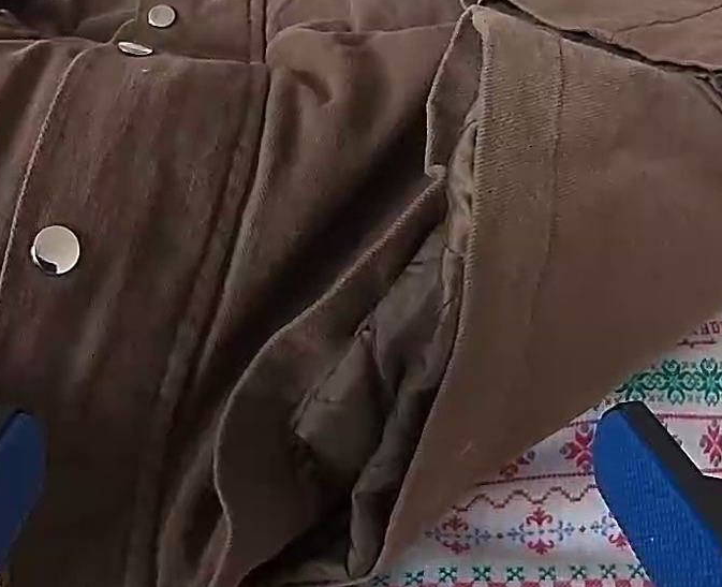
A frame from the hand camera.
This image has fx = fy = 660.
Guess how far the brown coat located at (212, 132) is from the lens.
~21.5 cm.
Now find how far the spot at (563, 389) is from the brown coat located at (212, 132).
~14.0 cm.
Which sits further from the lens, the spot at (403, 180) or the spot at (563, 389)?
The spot at (403, 180).
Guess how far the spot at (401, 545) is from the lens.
~18.7 cm.
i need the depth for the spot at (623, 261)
~18.0 cm.
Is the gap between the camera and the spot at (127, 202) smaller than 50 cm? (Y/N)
Y.
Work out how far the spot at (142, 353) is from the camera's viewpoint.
~20.0 cm.
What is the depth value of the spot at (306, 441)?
~20.4 cm.
